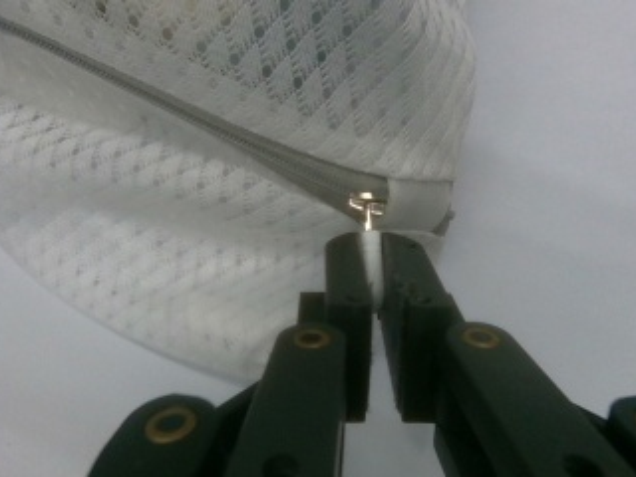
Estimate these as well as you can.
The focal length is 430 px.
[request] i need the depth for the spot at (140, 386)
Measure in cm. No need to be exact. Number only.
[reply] 14
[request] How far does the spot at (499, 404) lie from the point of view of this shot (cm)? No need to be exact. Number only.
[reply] 5
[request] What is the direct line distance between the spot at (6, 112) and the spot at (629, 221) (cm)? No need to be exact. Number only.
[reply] 19
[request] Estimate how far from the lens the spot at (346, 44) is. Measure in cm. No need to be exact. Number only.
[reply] 8
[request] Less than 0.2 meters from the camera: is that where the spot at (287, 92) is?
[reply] yes
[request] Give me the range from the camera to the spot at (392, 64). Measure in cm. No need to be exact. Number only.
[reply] 9
